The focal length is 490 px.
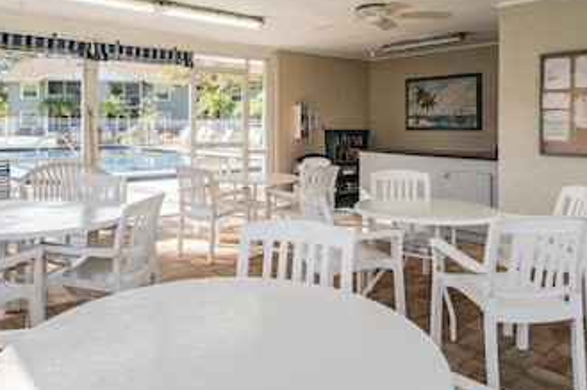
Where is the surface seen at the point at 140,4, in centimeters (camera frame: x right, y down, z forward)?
(-139, -173, 421)

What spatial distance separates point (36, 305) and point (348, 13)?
13.1ft

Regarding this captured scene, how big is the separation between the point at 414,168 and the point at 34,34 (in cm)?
466

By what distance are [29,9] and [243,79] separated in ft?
9.62

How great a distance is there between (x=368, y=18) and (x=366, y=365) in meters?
3.64

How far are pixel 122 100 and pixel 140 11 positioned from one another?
5.06 ft

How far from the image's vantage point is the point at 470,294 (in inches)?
98.3

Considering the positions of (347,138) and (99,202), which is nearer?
(99,202)

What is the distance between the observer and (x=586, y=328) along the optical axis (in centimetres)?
319

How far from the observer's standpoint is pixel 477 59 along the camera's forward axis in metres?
7.03

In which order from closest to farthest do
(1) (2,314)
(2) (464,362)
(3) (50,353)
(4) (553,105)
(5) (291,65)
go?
1. (3) (50,353)
2. (2) (464,362)
3. (1) (2,314)
4. (4) (553,105)
5. (5) (291,65)

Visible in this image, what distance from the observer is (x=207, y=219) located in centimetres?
458

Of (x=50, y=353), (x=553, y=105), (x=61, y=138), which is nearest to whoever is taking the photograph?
(x=50, y=353)

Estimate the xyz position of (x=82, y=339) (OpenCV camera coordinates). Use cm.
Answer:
(-52, 35, 124)

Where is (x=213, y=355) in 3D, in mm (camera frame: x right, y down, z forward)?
(-189, 365, 1182)

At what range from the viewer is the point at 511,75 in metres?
4.72

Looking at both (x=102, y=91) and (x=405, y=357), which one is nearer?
(x=405, y=357)

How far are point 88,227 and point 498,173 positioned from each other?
13.0ft

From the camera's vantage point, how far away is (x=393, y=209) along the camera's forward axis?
131 inches

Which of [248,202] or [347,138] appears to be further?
[347,138]

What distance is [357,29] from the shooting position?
5866mm

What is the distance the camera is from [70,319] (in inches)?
53.6

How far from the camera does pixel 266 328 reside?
1.34m
